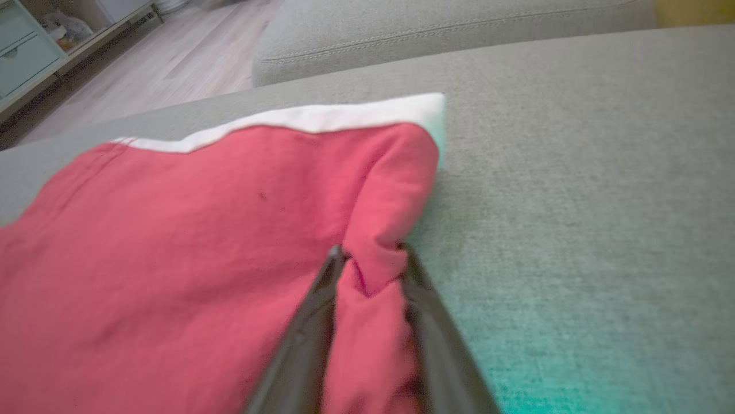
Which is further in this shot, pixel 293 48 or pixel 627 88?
pixel 293 48

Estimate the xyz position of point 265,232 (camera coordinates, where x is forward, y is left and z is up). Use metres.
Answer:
(0.094, 0.034, -0.001)

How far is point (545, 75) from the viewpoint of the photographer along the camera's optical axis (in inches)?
6.70

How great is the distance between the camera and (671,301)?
8.2 centimetres

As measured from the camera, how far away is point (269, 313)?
0.083 metres

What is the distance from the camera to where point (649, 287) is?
0.085m

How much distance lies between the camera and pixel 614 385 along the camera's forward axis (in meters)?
0.073

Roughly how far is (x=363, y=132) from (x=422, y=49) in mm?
336

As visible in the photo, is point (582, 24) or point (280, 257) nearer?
point (280, 257)

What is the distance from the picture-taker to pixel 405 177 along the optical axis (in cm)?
9.2

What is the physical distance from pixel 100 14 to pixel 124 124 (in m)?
2.518

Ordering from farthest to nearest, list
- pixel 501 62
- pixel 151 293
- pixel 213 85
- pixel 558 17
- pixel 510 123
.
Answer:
1. pixel 213 85
2. pixel 558 17
3. pixel 501 62
4. pixel 510 123
5. pixel 151 293

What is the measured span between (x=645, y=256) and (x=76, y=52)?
2.592 metres

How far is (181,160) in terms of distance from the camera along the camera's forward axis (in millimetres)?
115

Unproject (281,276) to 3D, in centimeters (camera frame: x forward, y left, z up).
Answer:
(9.1, 2.8, -1.5)

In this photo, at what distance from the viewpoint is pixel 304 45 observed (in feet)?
1.253

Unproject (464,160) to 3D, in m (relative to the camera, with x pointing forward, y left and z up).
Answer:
(0.131, -0.045, 0.032)

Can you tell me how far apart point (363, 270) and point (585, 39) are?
252 mm

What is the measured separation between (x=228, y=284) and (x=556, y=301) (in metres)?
0.102

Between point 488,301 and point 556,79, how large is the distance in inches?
6.05

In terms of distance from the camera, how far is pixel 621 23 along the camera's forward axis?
325 mm

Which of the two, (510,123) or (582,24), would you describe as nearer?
(510,123)

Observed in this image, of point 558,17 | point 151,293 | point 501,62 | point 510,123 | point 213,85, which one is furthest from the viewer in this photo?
point 213,85
